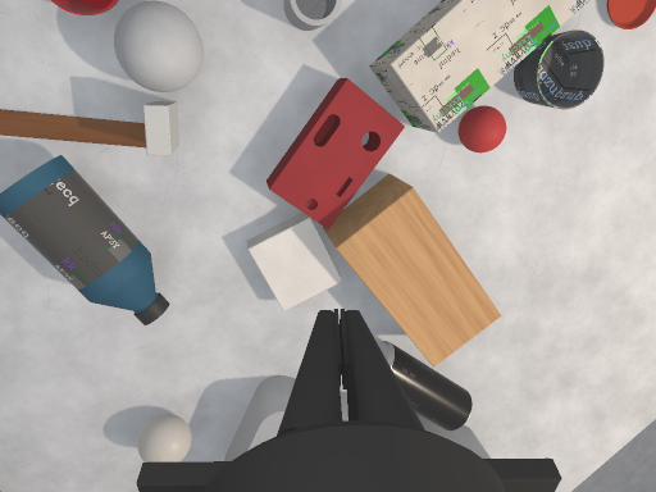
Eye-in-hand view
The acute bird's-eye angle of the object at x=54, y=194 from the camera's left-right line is 57°.
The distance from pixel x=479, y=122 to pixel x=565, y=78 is 12.3 cm.
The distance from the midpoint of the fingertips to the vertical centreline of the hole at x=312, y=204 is 4.2 cm.
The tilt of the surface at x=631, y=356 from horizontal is 0°.
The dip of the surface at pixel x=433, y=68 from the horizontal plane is 0°.
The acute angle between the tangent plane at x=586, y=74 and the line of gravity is 4°.
